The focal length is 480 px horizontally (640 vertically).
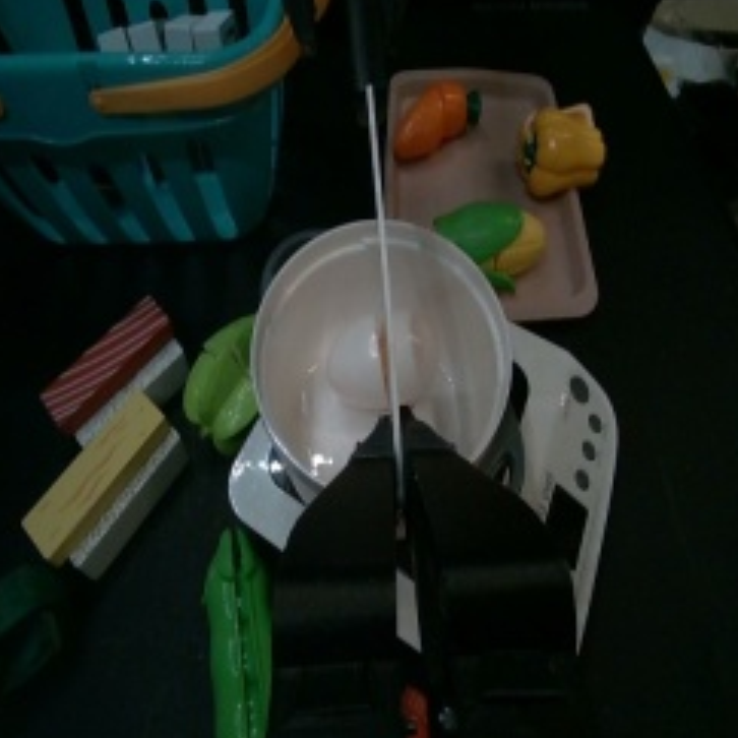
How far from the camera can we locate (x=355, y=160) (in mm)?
399

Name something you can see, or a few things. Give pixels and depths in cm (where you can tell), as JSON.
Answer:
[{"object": "white bowl", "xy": [315, 340]}, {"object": "orange vegetable", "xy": [431, 117], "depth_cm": 37.2}, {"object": "yellow pepper", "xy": [559, 147], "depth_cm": 34.2}, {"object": "corn cob", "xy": [504, 248], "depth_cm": 31.6}, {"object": "pink tray", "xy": [574, 266]}]

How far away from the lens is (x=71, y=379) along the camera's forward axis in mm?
277

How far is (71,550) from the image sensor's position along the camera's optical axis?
0.245 metres

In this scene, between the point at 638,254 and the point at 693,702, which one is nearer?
the point at 693,702

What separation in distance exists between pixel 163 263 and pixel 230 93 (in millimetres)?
147

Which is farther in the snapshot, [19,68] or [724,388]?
[724,388]

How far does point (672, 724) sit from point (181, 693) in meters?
0.247

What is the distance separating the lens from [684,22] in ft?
2.369

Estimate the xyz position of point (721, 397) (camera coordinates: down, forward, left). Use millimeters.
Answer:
(14, 309, -231)

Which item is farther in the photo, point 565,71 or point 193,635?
point 565,71

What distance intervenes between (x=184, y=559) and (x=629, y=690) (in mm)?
242

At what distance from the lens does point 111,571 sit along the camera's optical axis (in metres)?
0.265

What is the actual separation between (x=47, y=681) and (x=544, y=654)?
0.273 meters

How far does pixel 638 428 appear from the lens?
300mm

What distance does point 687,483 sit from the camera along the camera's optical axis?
11.26 inches

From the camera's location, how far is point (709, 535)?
0.898 feet

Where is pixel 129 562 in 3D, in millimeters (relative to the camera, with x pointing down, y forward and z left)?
(82, 267, 134)
